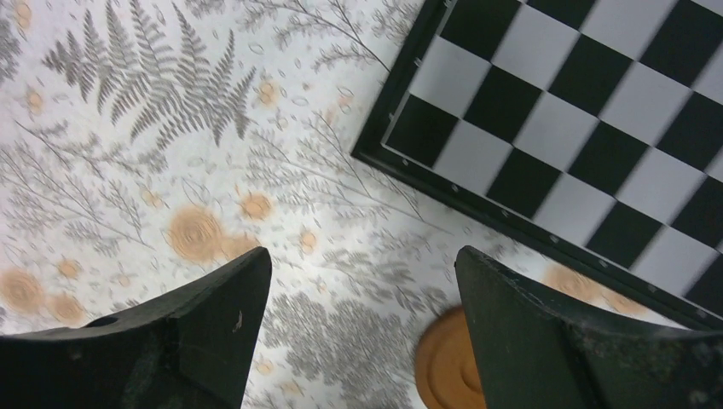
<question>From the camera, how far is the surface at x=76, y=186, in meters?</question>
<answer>0.283 meters</answer>
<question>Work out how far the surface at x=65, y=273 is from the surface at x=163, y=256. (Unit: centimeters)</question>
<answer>9.1 centimeters</answer>
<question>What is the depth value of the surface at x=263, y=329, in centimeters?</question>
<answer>29.4 centimeters</answer>
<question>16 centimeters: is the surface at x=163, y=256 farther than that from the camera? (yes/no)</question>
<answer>yes</answer>
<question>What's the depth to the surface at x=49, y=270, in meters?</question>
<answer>0.303 meters</answer>
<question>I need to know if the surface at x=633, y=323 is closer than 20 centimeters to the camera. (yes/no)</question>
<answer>yes</answer>
